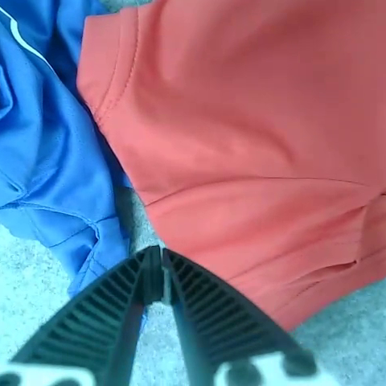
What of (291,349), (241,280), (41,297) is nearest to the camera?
(291,349)

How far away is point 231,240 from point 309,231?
0.046 meters

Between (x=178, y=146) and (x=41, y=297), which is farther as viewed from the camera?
(x=41, y=297)

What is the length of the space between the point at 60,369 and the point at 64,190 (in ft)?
0.408

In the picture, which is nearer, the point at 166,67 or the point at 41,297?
the point at 166,67

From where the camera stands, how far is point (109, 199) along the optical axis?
197mm

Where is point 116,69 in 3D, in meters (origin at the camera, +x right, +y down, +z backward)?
(-0.038, -0.062, -0.181)

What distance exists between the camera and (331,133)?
0.206 metres

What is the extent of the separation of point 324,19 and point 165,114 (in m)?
0.098

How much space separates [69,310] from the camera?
3.68 inches

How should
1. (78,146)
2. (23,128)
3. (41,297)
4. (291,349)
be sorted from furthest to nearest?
(41,297), (78,146), (23,128), (291,349)

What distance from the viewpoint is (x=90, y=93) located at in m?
0.182

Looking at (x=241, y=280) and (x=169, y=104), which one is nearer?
(x=169, y=104)

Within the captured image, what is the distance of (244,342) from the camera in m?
0.085

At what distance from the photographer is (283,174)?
0.209 metres

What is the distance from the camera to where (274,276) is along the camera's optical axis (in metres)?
0.223

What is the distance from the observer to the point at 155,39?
18.7cm

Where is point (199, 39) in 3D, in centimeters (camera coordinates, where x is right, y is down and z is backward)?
(0.3, -8.0, -19.0)

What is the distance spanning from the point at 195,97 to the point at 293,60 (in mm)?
58

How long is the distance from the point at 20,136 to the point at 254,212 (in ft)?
0.423

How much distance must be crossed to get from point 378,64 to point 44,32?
7.00 inches

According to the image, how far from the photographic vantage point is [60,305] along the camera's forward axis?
25.1 centimetres

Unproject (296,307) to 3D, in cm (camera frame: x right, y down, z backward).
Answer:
(6.6, 7.3, -23.5)
